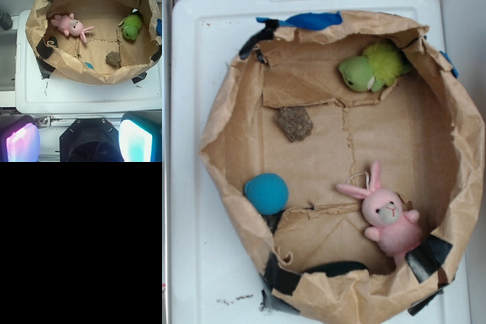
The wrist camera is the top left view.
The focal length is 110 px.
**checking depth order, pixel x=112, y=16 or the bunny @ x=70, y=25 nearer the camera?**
the bunny @ x=70, y=25

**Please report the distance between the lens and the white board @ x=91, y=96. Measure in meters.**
approximately 0.285 meters

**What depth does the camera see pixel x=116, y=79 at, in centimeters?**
approximately 16.4 centimeters

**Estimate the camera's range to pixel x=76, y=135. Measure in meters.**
approximately 0.248 meters

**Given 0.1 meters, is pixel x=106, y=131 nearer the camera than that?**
no

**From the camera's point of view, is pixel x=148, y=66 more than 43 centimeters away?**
no

